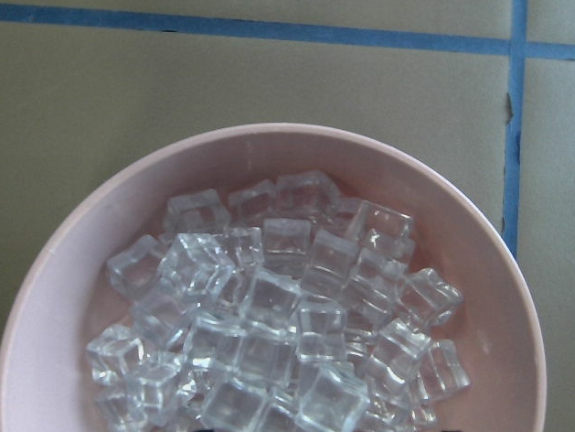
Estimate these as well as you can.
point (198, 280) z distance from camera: 19 cm
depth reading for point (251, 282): 19 cm
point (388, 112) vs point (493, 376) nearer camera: Point (493, 376)
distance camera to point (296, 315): 20 cm
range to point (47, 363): 17 cm
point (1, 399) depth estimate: 15 cm
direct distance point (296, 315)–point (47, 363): 10 cm
